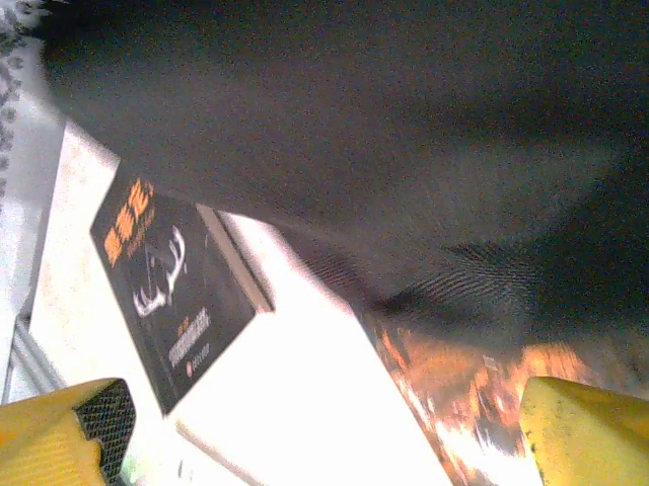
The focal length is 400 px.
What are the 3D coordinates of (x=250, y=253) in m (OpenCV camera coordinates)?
(-0.050, 0.004, 0.274)

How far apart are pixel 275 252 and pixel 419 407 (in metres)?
0.128

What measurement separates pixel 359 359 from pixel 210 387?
5.46 inches

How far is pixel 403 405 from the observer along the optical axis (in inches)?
8.23

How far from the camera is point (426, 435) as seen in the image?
0.197 m

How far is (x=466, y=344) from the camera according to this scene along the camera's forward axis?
0.180 metres

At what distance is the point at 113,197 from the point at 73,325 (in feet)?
0.593

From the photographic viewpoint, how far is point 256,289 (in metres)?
0.263

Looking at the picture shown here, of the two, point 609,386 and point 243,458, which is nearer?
point 609,386

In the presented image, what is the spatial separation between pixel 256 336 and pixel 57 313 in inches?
13.61

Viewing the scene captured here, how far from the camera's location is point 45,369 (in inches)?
19.65

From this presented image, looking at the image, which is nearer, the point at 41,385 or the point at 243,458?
the point at 243,458

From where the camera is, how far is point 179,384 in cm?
30.5

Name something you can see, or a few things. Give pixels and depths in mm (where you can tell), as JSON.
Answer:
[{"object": "orange-and-blue book", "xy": [477, 405], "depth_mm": 179}, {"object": "bag", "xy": [355, 122]}]

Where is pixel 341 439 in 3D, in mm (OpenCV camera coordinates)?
(10, 113, 232)

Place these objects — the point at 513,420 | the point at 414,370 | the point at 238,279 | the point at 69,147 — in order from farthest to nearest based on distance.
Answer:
1. the point at 69,147
2. the point at 238,279
3. the point at 414,370
4. the point at 513,420

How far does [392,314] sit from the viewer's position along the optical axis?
20.0 centimetres

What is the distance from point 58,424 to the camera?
7.0 centimetres
